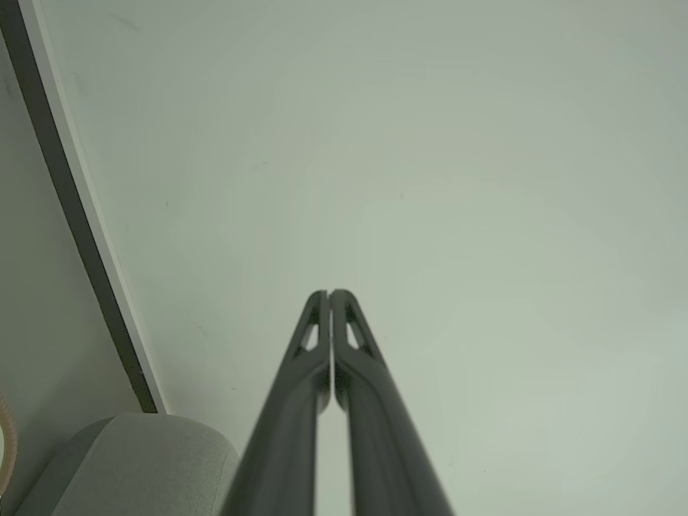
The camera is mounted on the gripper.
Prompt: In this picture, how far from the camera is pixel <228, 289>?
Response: 74.8 centimeters

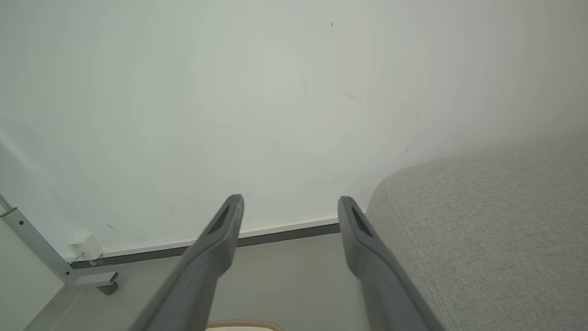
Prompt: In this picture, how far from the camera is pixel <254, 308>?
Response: 62.4 centimeters

